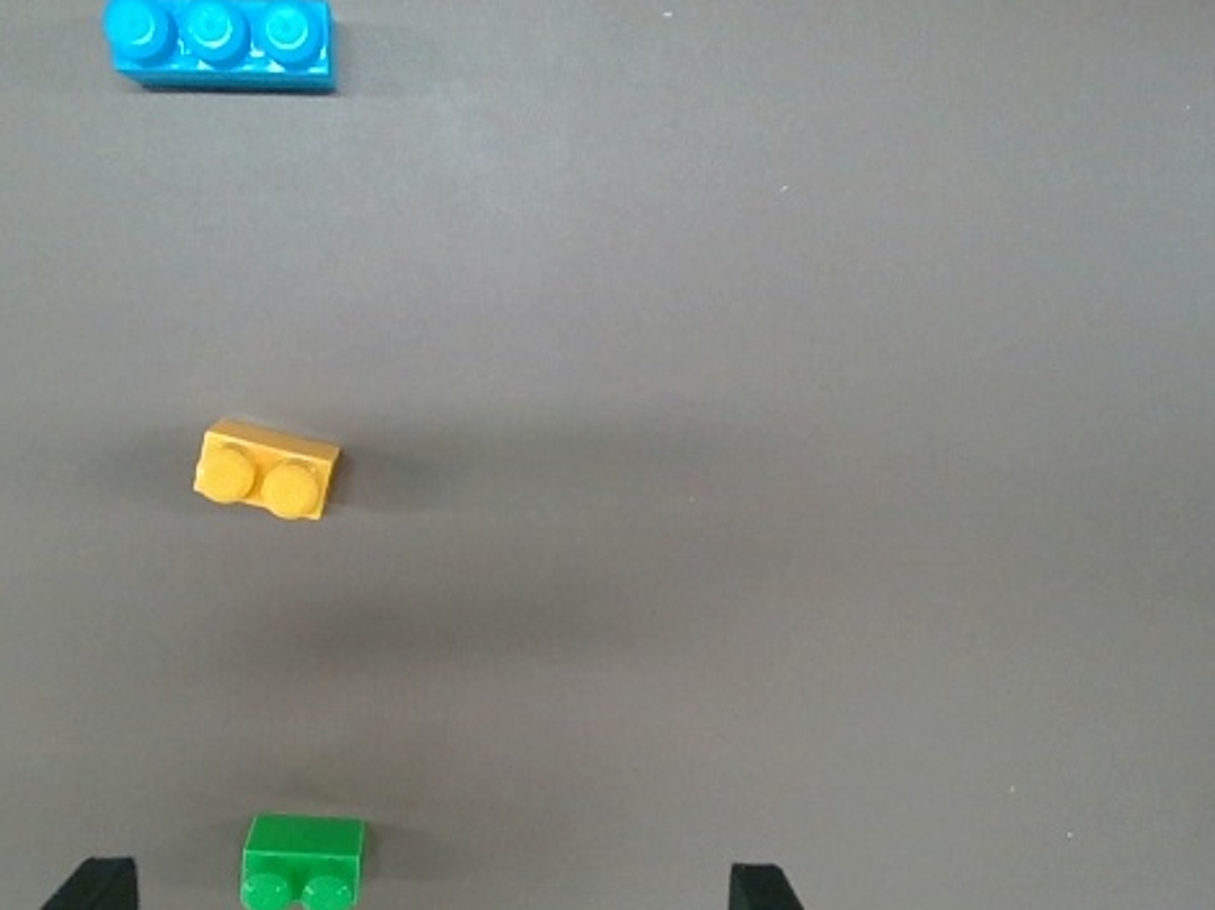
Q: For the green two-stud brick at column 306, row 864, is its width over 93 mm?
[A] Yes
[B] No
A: B
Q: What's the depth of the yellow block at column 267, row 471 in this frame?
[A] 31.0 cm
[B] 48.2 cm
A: B
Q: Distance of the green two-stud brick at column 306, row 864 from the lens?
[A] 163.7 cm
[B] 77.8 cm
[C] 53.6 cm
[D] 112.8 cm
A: C
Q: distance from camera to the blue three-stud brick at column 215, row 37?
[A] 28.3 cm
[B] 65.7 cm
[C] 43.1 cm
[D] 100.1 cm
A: C
